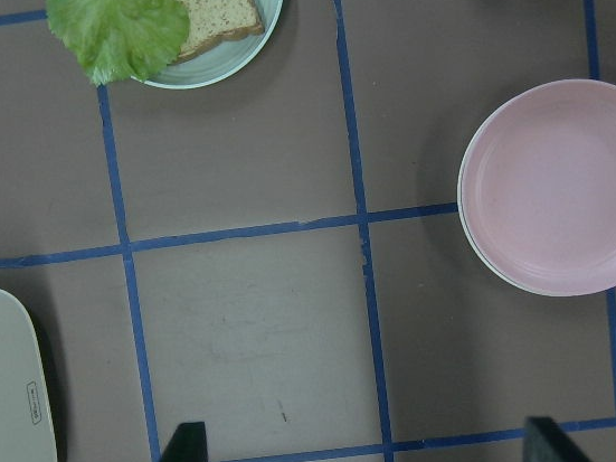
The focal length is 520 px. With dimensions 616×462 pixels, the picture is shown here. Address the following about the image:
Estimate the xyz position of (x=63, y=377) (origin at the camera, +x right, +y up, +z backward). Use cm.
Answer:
(-25.6, -15.3, -54.4)

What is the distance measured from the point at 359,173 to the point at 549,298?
0.758 feet

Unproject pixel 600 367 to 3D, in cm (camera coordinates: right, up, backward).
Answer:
(30.1, -14.0, -52.0)

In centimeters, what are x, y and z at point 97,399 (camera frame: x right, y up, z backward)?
(-22.0, -17.7, -54.4)

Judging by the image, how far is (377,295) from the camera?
526 millimetres

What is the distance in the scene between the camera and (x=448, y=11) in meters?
0.511

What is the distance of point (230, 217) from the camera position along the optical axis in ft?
1.732

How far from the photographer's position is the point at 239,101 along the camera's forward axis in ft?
1.715

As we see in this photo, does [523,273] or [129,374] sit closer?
[523,273]

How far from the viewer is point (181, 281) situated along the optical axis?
1.750 feet

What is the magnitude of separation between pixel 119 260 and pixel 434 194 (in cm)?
32.8

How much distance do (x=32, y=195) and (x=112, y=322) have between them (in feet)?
0.501

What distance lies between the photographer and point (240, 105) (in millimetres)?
523

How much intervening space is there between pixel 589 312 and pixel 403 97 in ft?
0.948

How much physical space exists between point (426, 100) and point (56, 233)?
39.8cm

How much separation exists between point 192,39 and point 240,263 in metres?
0.219

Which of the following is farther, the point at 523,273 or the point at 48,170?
the point at 48,170

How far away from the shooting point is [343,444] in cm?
53.5

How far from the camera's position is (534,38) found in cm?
50.8

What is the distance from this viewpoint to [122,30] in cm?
48.8
